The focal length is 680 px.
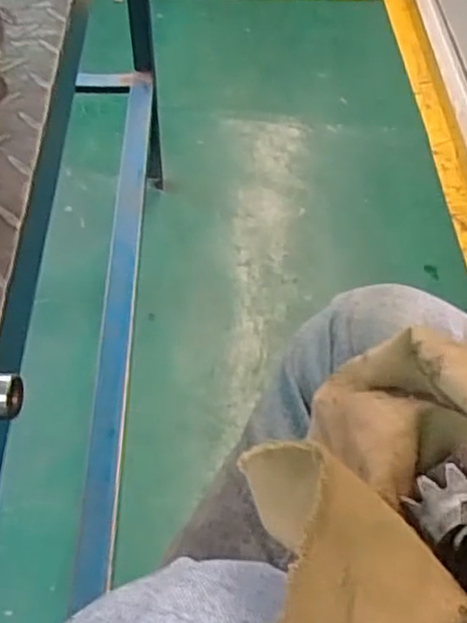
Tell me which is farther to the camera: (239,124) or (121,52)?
(121,52)

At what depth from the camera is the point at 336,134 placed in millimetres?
1501

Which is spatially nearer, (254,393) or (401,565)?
(401,565)

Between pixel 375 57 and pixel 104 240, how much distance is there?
0.937 meters

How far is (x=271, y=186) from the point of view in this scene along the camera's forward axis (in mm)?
1398

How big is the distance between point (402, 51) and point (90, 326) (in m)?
1.185

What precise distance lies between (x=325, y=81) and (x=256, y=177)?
41.9 cm

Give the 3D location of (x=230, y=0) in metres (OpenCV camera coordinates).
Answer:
(-0.008, -0.871, 1.859)

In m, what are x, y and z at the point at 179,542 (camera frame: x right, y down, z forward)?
(-0.039, 0.169, 0.506)

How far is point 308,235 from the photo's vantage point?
4.317ft

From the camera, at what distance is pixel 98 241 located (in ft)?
4.162

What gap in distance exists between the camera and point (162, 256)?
1.229 m

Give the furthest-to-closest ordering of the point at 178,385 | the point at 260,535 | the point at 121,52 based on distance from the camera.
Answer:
the point at 121,52 > the point at 178,385 > the point at 260,535

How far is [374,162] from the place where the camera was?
1.459 meters

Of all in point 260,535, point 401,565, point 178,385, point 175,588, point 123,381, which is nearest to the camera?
point 401,565

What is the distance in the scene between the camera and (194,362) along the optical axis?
3.647 ft

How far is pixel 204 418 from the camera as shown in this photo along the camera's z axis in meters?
1.047

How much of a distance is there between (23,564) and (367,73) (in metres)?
1.367

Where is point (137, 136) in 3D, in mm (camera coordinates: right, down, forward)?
(-155, -282, 1080)

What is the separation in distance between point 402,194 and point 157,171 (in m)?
0.508

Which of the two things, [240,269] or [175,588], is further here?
[240,269]

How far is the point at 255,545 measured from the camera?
0.465 meters

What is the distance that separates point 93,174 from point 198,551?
103.4 cm
